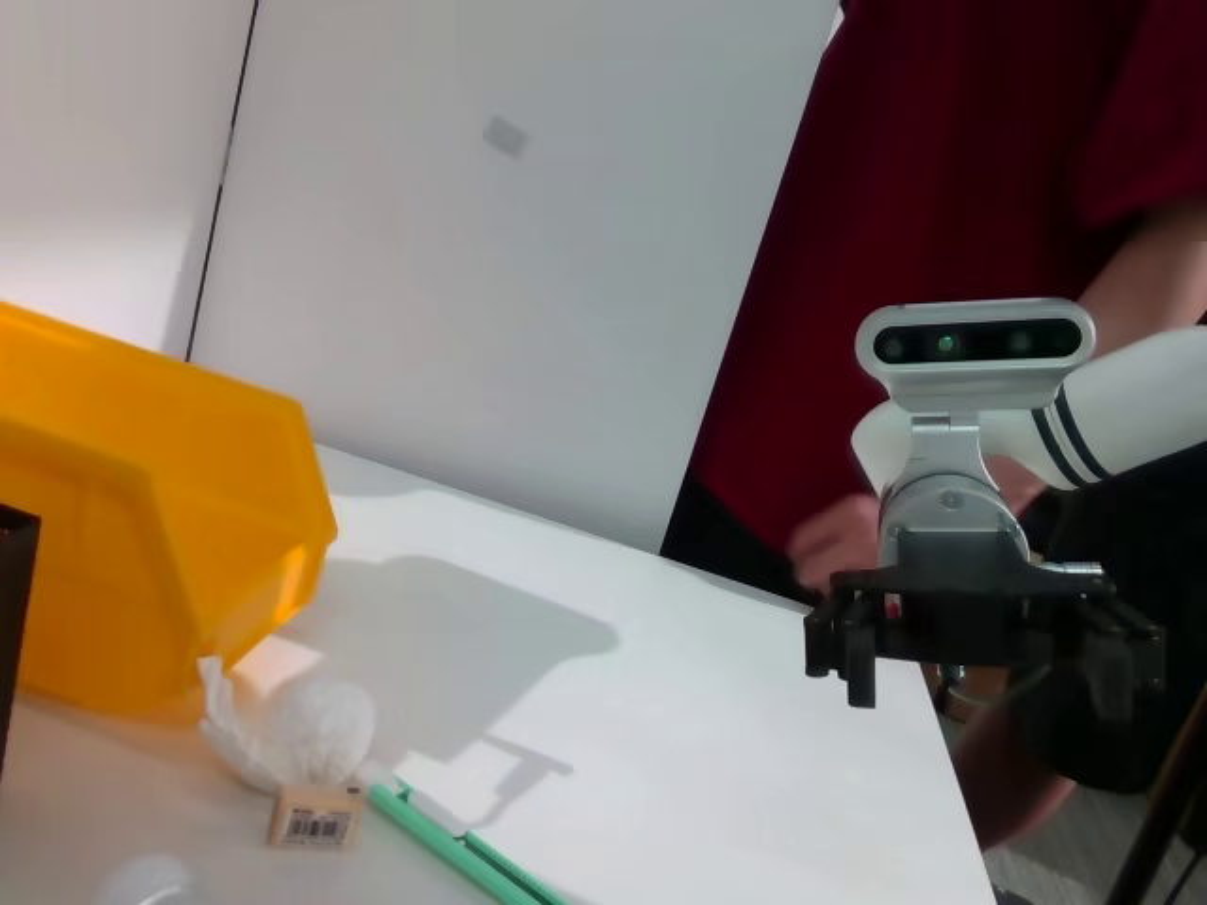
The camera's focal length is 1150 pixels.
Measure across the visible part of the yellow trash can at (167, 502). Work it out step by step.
Actual size ~ 18.3 cm
Endpoints: (167, 357), (167, 723)
Apparent size = 723 - 357 = 366 px
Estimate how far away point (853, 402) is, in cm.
86.6
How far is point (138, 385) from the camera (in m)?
0.580
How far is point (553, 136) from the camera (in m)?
0.847
